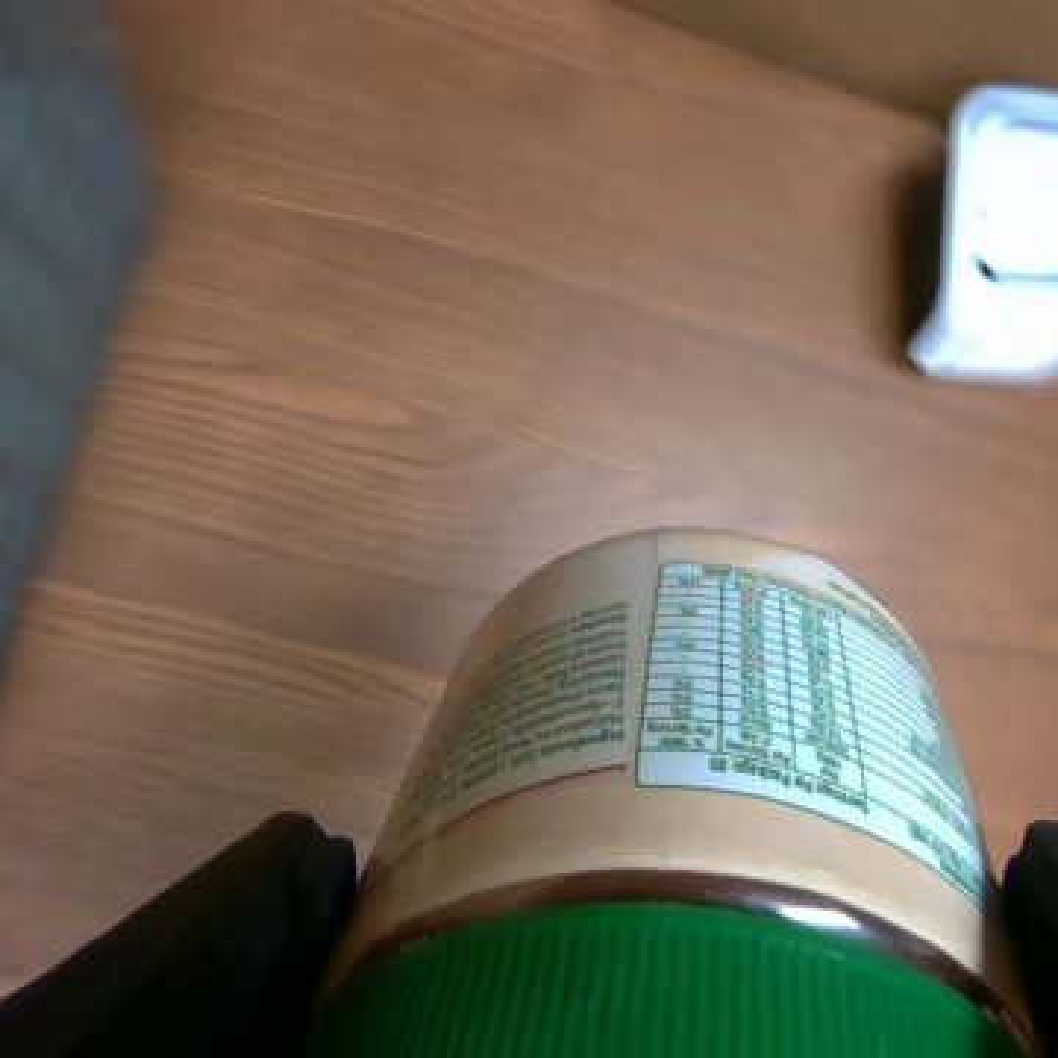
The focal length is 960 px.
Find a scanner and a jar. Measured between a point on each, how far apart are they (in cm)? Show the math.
Scanner: at (1024, 227), depth ≈ 47.5 cm
Jar: at (703, 733), depth ≈ 7.9 cm
Difference in the image plane ≈ 24.4 cm
Depth difference = 47.5 − 7.9 = 39.6 cm
Distance = √(difference in the image plane² + depth difference²) = √(24.4² + 39.6²) = 46.5 cm
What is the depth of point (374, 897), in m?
0.08
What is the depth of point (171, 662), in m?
0.44
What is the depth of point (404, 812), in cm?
8.7
